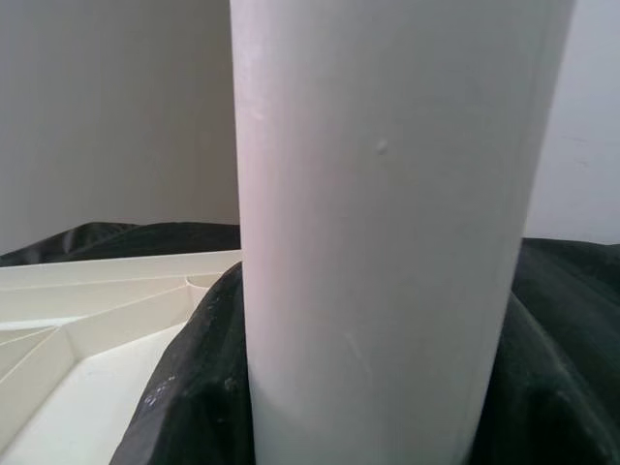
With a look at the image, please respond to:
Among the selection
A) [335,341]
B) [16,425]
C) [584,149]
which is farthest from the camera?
[584,149]

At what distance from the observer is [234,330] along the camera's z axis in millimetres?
64

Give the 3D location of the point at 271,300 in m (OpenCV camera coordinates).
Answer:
(-0.006, 0.011, 0.057)

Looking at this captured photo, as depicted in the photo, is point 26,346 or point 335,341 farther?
point 26,346

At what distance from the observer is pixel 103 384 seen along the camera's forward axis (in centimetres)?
25.6

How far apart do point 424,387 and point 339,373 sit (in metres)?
0.01

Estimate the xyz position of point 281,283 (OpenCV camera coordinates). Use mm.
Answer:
(-4, 8, 56)

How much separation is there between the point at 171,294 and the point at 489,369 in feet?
0.92

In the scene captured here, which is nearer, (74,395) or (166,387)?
(166,387)

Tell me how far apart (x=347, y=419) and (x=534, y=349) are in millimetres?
30

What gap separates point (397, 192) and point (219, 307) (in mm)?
38

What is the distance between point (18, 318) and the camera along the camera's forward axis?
31.3cm

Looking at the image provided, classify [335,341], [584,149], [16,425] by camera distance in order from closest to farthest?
[335,341], [16,425], [584,149]

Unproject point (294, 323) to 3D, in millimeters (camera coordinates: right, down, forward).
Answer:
(-2, 13, 55)

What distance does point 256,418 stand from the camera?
0.06 meters

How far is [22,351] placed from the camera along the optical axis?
0.27m

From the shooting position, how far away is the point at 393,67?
4.8cm

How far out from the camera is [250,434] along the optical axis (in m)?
0.06

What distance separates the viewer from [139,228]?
1.750ft

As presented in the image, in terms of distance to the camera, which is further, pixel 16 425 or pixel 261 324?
pixel 16 425

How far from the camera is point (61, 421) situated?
22.6 cm

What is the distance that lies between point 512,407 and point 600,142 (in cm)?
41.6

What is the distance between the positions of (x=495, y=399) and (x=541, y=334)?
13mm
